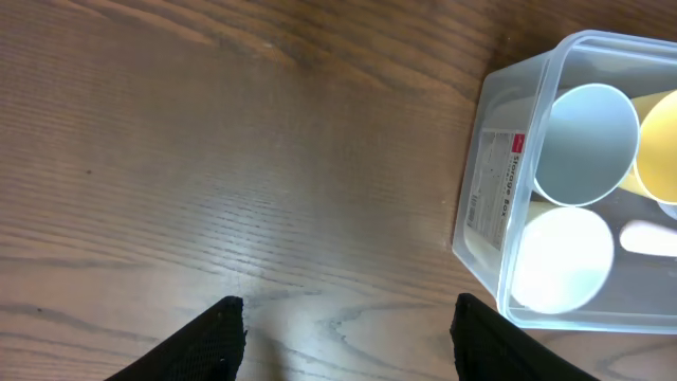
How far must the jaws travel forward to reach the level of the white cup at (565, 258)? Measure in millimetres. No need to be exact. Answer: 114 mm
How far does the hand have to reach forward to get level with the yellow cup at (650, 181)? Measure in millimetres. No need to be exact. Answer: 138 mm
Is the white cup at (565, 258) leftwards compared to the claw? Answer: no
How far apart sideways are the gripper tips and the yellow cup at (650, 181), and in what direction? Measure in millimetres. No need to be exact. Answer: 208 mm to the right
